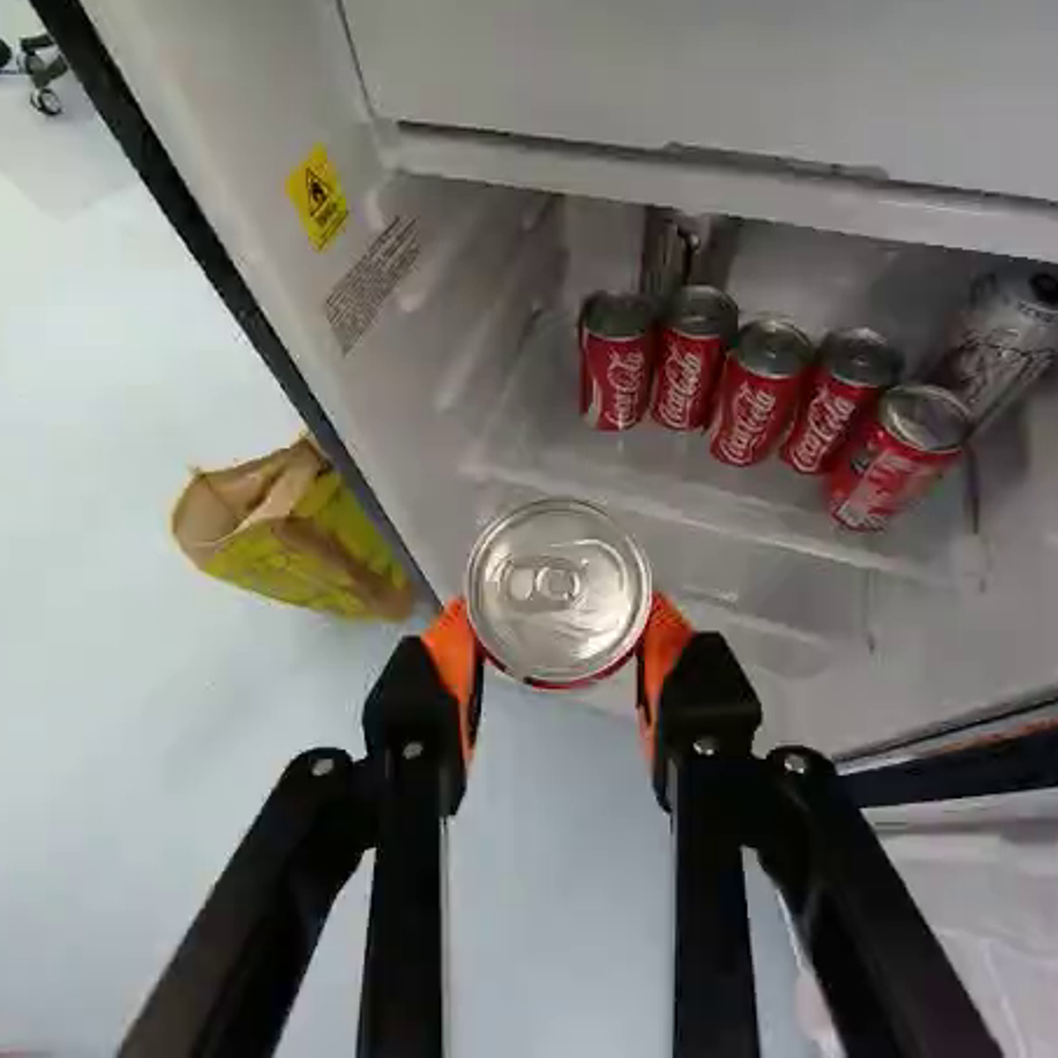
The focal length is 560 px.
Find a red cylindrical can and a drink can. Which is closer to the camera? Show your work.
Red cylindrical can: at (762, 379), depth: about 37.5 cm
Drink can: at (914, 437), depth: about 33.3 cm
Comparison: 33.3 < 37.5
Closer: drink can
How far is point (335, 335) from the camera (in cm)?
27.0
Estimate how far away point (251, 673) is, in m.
0.780
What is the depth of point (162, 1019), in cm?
7.8
